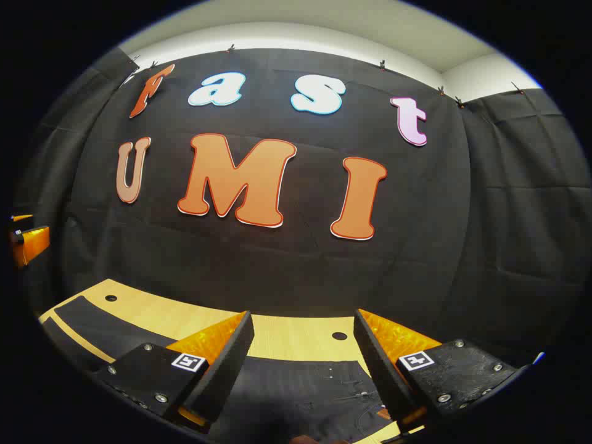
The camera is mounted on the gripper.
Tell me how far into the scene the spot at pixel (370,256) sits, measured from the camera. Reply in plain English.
672mm, roughly.

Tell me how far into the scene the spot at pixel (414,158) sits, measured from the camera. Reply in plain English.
654mm, roughly.

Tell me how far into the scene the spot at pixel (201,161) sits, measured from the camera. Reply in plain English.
539mm, roughly.

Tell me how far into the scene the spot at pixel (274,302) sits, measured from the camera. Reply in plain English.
647mm, roughly.

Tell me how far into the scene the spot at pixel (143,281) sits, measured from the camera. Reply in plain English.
560mm, roughly.

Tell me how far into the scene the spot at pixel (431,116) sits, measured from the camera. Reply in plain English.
642mm, roughly.

